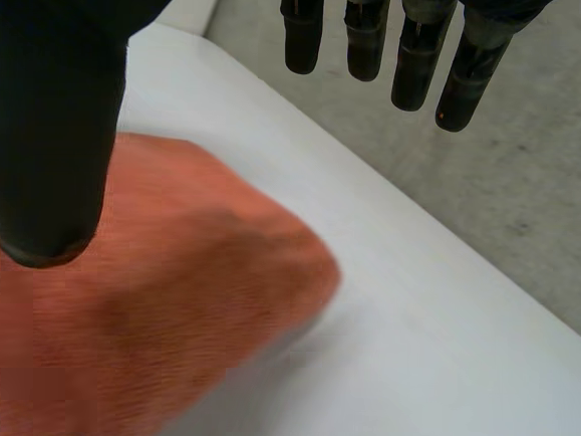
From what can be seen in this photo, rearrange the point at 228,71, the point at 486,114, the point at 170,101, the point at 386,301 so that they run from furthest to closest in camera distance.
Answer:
the point at 228,71
the point at 486,114
the point at 170,101
the point at 386,301

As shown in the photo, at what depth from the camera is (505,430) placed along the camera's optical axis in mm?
305

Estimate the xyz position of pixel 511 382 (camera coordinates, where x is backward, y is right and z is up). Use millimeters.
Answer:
(-366, 205, -153)

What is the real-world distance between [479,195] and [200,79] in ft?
1.58

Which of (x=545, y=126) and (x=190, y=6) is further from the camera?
(x=190, y=6)

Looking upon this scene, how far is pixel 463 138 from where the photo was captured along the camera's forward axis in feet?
2.10

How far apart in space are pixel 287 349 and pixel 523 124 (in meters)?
0.53

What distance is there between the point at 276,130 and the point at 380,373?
0.42m

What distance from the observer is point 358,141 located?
74.6 centimetres

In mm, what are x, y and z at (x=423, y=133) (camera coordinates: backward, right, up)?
(-676, 228, 145)

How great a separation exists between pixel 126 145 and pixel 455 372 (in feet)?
1.11

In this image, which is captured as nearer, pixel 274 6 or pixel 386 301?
pixel 386 301

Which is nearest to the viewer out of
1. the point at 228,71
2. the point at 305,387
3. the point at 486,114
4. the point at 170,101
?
the point at 305,387

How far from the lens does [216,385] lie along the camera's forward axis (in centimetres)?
21.0

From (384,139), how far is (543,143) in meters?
0.25

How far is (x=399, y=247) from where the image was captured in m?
0.49

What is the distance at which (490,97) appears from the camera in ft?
2.01

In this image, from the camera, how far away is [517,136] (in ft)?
1.96

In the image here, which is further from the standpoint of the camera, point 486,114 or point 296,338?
point 486,114

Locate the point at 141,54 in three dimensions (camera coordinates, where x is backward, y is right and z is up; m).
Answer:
(-0.575, -0.218, 0.239)

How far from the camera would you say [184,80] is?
0.58 m

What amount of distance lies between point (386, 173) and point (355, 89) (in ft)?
0.55

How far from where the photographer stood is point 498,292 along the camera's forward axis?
546 millimetres
